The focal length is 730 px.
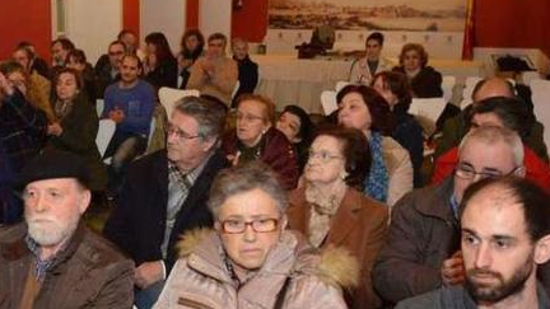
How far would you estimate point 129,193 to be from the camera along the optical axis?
3251mm

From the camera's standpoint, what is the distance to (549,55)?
542 inches

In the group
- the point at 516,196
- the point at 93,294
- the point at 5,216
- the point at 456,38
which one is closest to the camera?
the point at 516,196

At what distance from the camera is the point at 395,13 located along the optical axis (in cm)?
1558

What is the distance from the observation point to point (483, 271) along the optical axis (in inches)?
72.0

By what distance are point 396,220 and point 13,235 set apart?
1441 millimetres

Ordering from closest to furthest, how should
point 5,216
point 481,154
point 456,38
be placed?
point 481,154 < point 5,216 < point 456,38

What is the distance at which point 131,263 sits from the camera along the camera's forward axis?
233cm

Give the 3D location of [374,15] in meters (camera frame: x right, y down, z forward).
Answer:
(2.03, -2.85, 15.76)

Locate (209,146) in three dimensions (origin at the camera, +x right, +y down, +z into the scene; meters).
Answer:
(-0.30, -0.03, 3.27)

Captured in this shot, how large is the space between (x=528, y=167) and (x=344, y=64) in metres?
8.60

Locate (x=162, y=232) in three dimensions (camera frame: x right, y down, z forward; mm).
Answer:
(-500, 344, 3192)

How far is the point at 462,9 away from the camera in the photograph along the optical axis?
49.8ft

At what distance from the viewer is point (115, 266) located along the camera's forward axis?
226 cm

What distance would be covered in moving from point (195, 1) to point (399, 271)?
1293cm

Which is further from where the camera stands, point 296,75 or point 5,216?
point 296,75

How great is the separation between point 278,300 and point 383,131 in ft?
7.38

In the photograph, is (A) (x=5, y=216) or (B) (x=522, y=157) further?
(A) (x=5, y=216)

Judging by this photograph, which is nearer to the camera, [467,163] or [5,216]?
[467,163]

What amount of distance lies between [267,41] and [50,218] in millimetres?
13684

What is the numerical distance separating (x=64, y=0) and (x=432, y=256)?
30.5ft

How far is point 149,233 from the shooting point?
319 centimetres

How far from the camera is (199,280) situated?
7.03 feet
